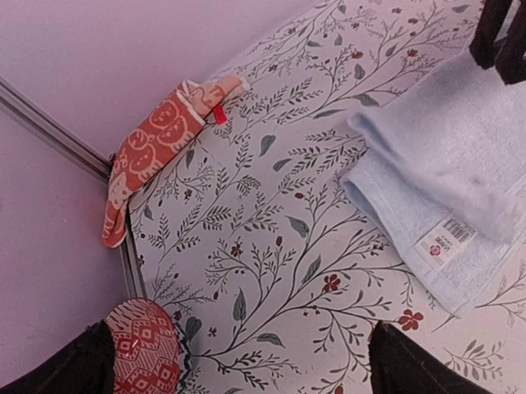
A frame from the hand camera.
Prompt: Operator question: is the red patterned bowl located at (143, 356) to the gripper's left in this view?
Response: yes

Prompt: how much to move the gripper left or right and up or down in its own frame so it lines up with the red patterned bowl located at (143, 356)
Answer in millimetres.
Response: 77 mm left and 123 mm down

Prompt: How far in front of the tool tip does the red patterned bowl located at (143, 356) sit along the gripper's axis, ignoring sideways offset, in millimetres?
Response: approx. 71 mm

